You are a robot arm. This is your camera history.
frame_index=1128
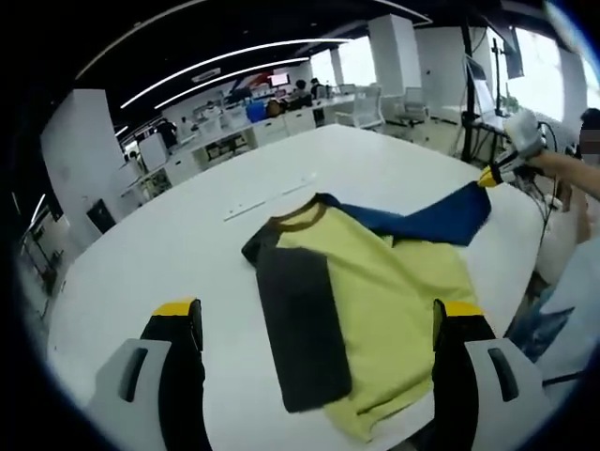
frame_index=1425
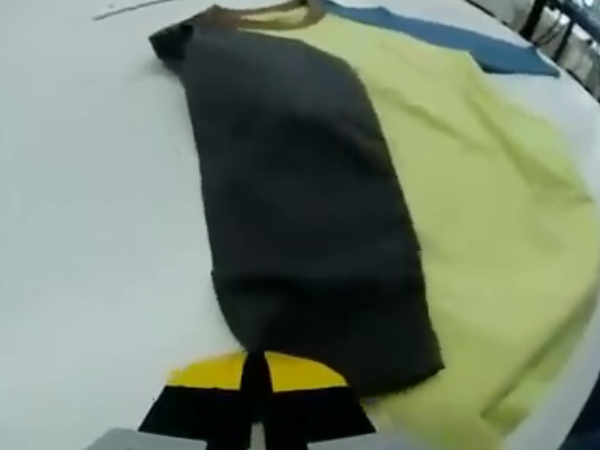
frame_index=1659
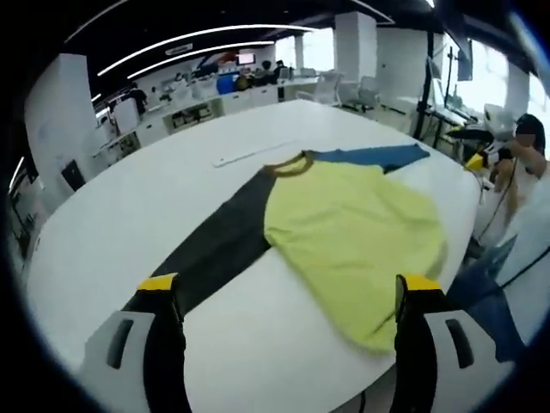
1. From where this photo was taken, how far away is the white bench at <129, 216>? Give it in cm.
About 35.5 cm.
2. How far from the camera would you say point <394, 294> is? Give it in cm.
The depth is 19.4 cm.
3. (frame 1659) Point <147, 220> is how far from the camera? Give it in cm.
Roughly 34.2 cm.
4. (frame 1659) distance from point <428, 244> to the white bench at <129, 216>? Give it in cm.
Looks like 68.2 cm.
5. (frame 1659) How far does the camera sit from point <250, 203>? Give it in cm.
That's 35.5 cm.
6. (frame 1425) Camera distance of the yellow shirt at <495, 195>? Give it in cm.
It's roughly 19.6 cm from the lens.
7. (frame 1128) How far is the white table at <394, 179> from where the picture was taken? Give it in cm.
The camera is 50.2 cm from the white table at <394, 179>.
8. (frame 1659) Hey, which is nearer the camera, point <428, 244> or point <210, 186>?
It's point <428, 244>.
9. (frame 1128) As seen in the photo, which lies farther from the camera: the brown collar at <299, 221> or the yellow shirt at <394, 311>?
The brown collar lies farther out.
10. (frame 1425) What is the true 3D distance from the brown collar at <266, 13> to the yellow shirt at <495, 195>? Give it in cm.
Approximately 29.3 cm.
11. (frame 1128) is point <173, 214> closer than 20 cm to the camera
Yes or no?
No.
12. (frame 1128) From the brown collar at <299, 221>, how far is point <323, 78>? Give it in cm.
~817.9 cm
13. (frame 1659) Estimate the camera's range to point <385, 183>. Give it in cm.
The camera is 37.6 cm from point <385, 183>.
